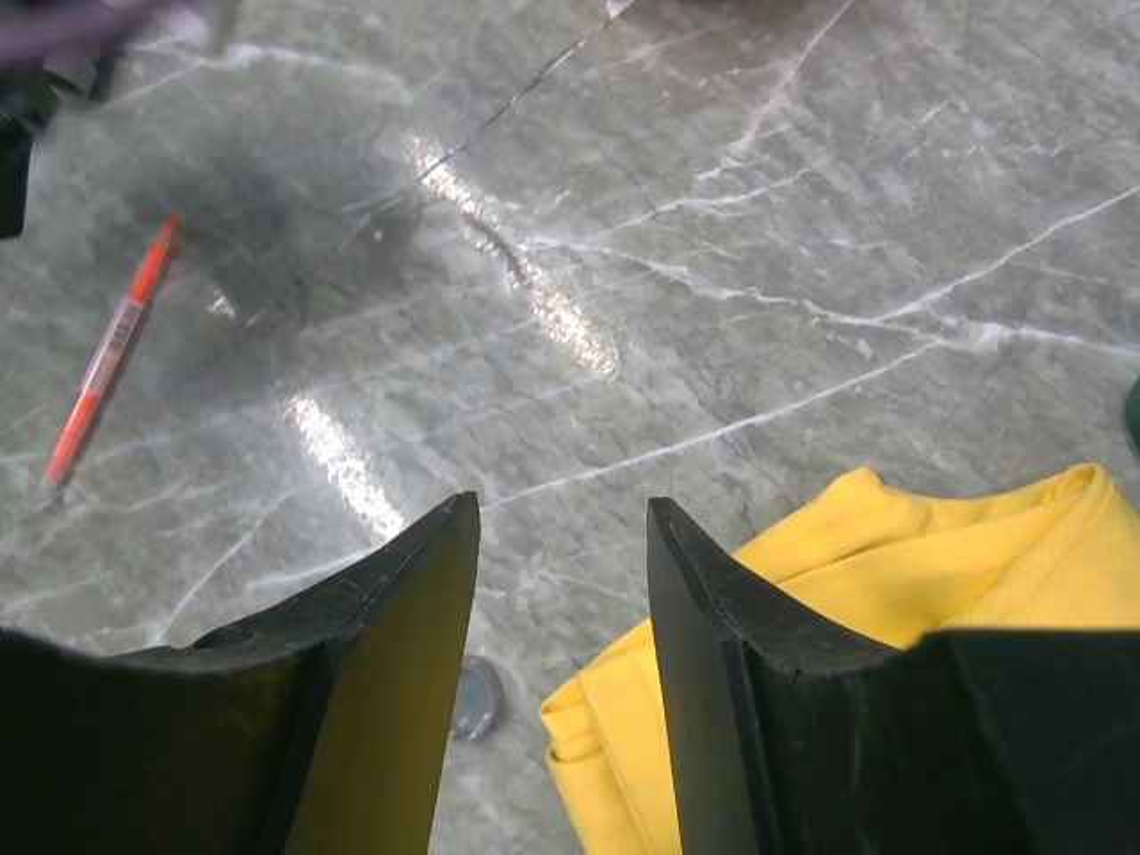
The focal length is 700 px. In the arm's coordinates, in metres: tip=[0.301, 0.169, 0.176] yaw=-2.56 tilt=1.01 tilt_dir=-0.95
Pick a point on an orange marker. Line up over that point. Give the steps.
Orange marker: pixel (116, 337)
Where the gripper would land: (601, 515)
Offset right in the picture ≈ -0.235 m
Offset up in the picture ≈ 0.085 m
Picture right, in the arm's axes = (cos(yaw), sin(yaw)) = (cos(-2.56), sin(-2.56)) = (-0.836, -0.549)
Picture up, in the arm's axes = (-sin(yaw), cos(yaw)) = (0.549, -0.836)
Move = offset right · picture right + offset up · picture up = -0.235 · (-0.836, -0.549) + 0.085 · (0.549, -0.836) = (0.243, 0.058) m
New position = tip + move = (0.301, 0.169) + (0.243, 0.058) = (0.544, 0.227) m
Length of the move = √(0.243² + 0.058²) = 0.250 m
Already lined up (within 0.02 m)? 0.250 ≥ 0.02, so no
